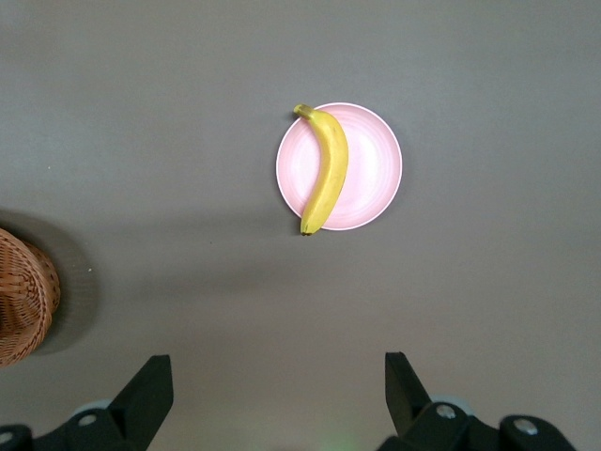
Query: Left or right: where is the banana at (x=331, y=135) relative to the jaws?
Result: Right, as far as I can tell.
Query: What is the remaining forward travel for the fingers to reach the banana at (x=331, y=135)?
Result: 15.4 inches along the approach axis.
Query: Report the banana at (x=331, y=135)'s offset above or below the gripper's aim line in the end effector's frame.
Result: It's 5.9 inches up in the gripper's frame.
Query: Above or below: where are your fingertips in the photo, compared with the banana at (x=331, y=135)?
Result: In the photo, the fingertips are below the banana at (x=331, y=135).
